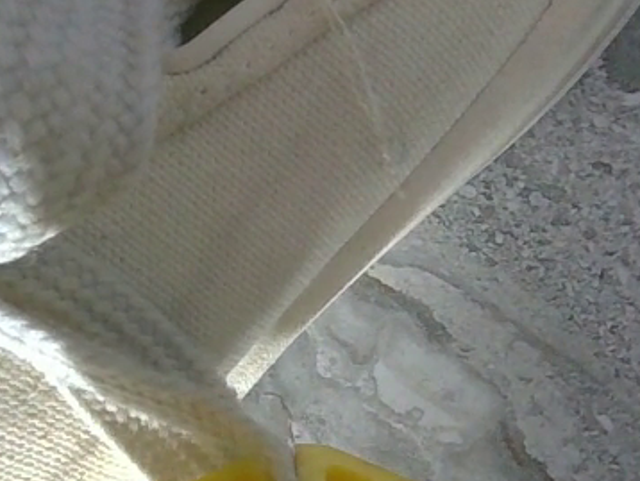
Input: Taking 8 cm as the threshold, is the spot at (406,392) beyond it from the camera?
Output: Yes
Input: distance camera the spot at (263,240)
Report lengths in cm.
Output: 8.7
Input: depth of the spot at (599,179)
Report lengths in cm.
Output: 12.8
